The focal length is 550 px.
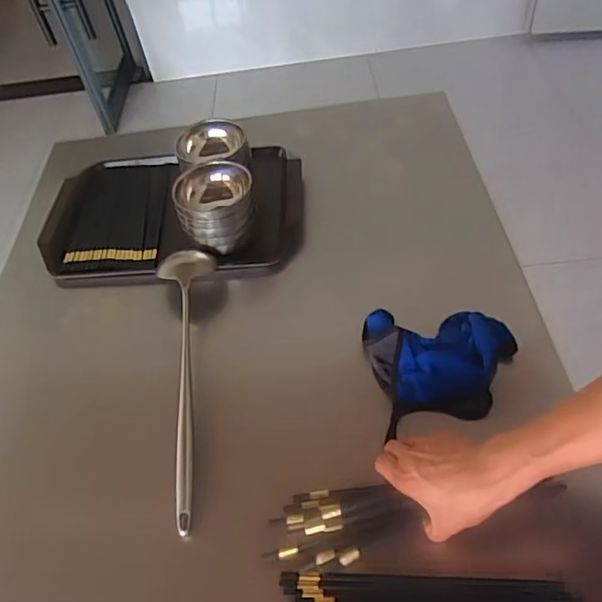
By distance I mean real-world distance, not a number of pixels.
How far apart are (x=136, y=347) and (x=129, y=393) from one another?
12.3 centimetres

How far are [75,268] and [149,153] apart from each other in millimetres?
284

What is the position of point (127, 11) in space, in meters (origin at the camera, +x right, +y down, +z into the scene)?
(-0.798, -1.332, 2.525)

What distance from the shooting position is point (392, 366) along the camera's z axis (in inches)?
26.49

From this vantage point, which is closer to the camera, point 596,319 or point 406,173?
point 406,173

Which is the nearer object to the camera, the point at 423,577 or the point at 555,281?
the point at 423,577

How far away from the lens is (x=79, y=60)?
93.26 inches

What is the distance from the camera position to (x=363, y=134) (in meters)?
1.00

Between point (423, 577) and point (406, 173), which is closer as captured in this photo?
point (423, 577)

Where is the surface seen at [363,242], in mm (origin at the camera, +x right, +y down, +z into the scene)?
(99, -94, 877)

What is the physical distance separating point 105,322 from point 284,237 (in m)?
0.32

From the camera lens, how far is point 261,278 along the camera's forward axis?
0.84m

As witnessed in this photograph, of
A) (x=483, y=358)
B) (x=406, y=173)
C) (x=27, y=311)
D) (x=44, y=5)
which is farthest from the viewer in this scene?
(x=44, y=5)

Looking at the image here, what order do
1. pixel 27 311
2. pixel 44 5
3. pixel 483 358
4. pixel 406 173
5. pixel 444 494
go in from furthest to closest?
pixel 44 5 > pixel 406 173 > pixel 27 311 > pixel 483 358 > pixel 444 494

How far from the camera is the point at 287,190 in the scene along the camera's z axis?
920 mm

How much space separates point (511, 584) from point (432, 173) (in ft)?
2.11

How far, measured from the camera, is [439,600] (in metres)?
0.52

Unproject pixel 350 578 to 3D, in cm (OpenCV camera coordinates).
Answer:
(4.9, 27.1, 53.5)

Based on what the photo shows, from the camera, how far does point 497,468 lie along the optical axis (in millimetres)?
473

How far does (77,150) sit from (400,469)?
2.804 ft

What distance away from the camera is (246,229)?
2.591ft

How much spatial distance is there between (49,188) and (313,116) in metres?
0.50

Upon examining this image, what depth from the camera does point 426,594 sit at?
52.2 cm
